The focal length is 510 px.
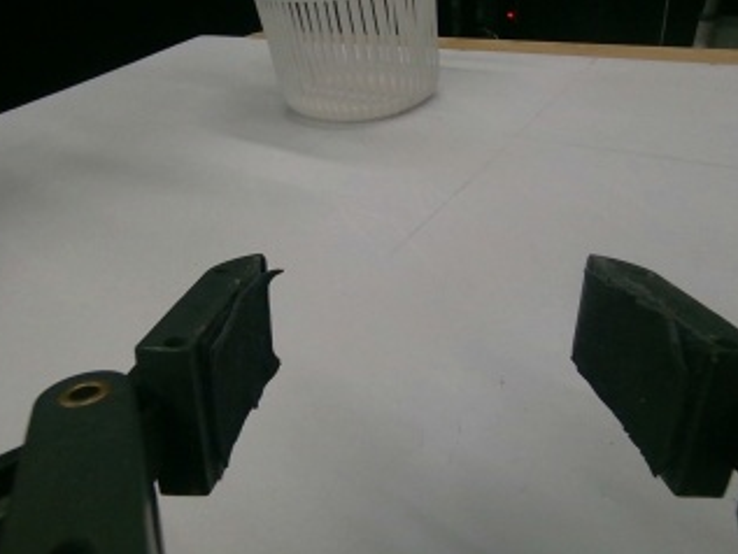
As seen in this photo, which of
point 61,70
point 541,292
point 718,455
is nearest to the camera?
point 718,455

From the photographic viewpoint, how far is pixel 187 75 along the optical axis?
0.522 meters

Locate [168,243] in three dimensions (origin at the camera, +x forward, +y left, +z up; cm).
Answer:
(27.0, 10.5, 1.8)

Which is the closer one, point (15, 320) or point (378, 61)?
point (15, 320)

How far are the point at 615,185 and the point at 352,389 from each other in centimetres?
16.8

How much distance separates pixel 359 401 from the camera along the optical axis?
172 millimetres

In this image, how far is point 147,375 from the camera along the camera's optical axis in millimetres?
68

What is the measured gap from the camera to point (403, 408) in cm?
16.7

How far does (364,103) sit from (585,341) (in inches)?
11.11

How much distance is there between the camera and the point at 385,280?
0.218m

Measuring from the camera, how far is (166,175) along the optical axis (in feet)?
1.110

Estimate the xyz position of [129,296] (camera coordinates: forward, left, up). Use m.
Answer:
(0.239, 0.112, -0.009)

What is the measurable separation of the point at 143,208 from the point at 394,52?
0.186 m

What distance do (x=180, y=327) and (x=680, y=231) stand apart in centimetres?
21.4

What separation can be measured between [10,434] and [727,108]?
1.277 ft

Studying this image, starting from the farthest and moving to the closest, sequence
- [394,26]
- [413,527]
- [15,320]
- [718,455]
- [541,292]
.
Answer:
[394,26]
[15,320]
[541,292]
[413,527]
[718,455]

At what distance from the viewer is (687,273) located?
0.192 meters

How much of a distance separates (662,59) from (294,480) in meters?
0.431

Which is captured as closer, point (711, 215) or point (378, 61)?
point (711, 215)

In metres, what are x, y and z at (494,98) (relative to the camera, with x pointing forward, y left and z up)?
(0.354, -0.089, 0.126)

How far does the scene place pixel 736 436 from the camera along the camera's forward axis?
0.227 ft

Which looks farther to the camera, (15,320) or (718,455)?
(15,320)

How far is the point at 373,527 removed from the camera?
139mm
